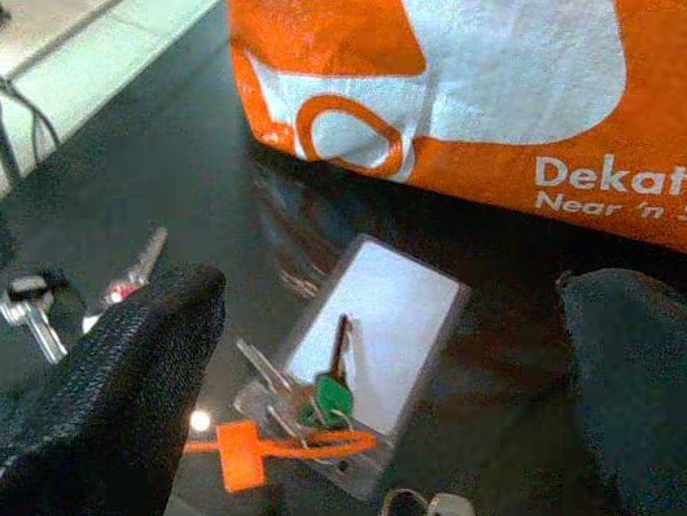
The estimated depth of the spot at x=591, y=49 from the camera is 6.6 inches.
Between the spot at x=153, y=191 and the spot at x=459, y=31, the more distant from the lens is the spot at x=153, y=191.
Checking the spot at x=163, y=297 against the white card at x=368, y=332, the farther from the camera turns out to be the white card at x=368, y=332.
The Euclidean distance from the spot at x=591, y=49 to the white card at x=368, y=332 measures 5.6 inches.
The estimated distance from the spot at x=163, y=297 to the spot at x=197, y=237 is 7.3 inches.
